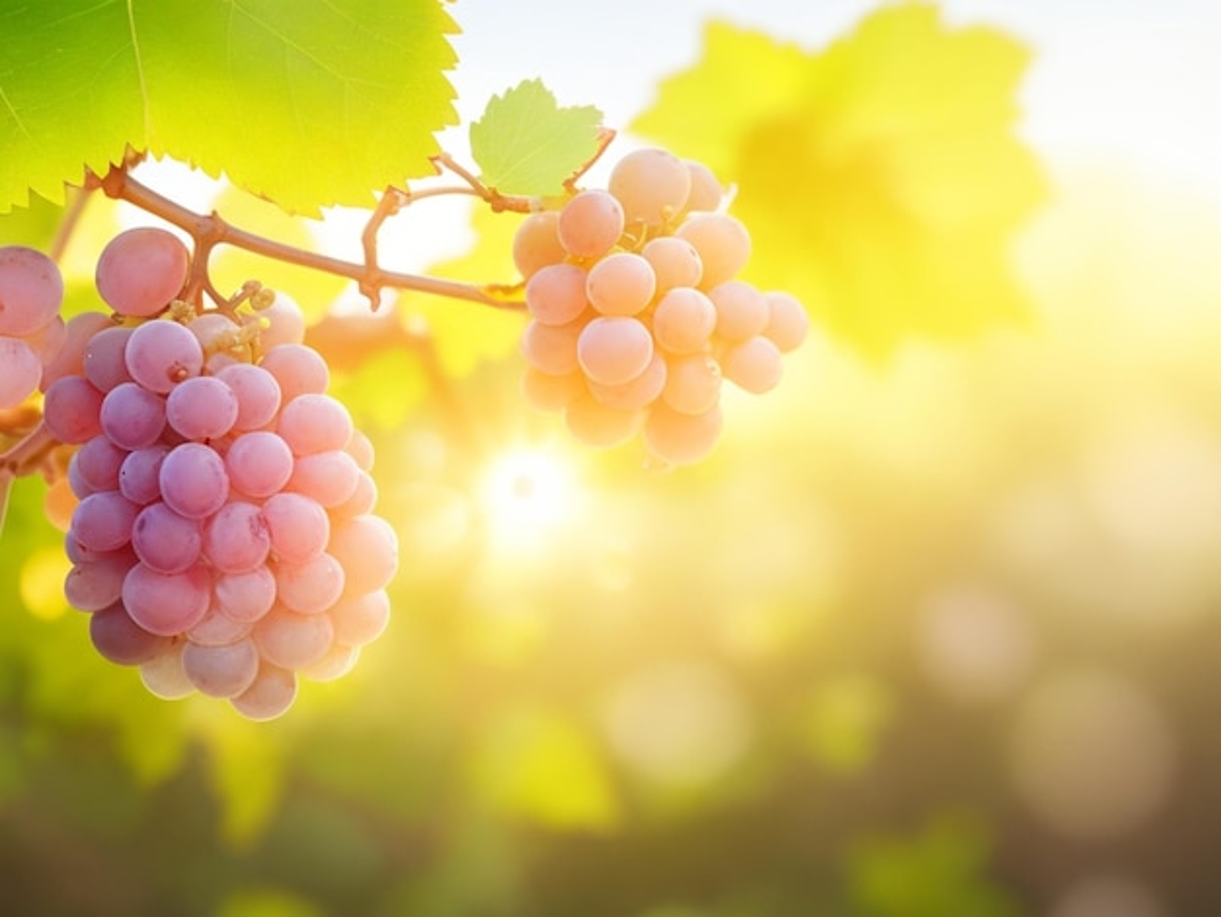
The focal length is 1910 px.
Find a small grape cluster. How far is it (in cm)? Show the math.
Position in the image: (646, 309)
Edge pixels: (619, 160), (673, 461)
Size in the image = √((673 − 619)² + (461 − 160)²) = 306 px
Actual size ≈ 7.1 cm
Distance = focal length × actual size / size in the image = 1910 × 7.1 / 306 = 44.3 cm
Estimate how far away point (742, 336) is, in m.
0.46
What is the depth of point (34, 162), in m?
0.40
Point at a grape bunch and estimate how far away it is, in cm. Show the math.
Position in the image: (211, 490)
Edge pixels: (121, 237), (289, 705)
Size in the image = √((289 − 121)² + (705 − 237)²) = 497 px
Actual size ≈ 10.6 cm
Distance = focal length × actual size / size in the image = 1910 × 10.6 / 497 = 40.7 cm
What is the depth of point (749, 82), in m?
0.67
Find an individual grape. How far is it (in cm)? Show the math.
Position in the image: (141, 270)
Edge pixels: (104, 299), (180, 240)
Size in the image = √((180 − 104)² + (299 − 240)²) = 96 px
Actual size ≈ 2.0 cm
Distance = focal length × actual size / size in the image = 1910 × 2.0 / 96 = 39.8 cm
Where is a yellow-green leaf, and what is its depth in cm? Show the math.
Position in the image: (533, 141)
Edge pixels: (471, 153), (599, 125)
Size in the image = √((599 − 471)² + (153 − 125)²) = 131 px
Actual size ≈ 2.9 cm
Distance = focal length × actual size / size in the image = 1910 × 2.9 / 131 = 42.3 cm
